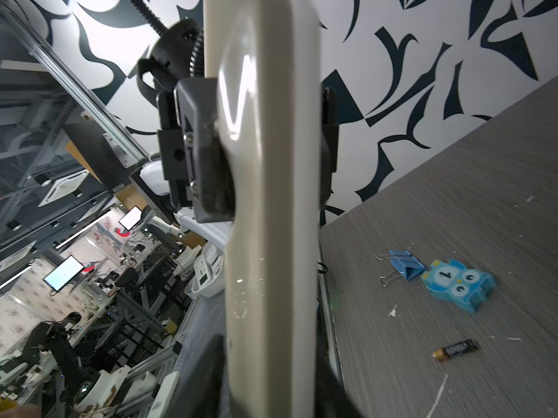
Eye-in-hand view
Looking through the camera, the point at (443,379) is about 27.4 centimeters away.
Looking through the camera, the point at (334,199) is about 72.9 centimeters away.
Looking through the camera, the point at (46,60) is about 57.5 centimeters away.
Looking through the camera, the point at (474,160) is about 48.8 centimeters away.
Looking through the camera, the point at (353,203) is about 73.0 centimeters away.
Looking through the camera, the point at (525,289) is about 28.9 centimeters away.
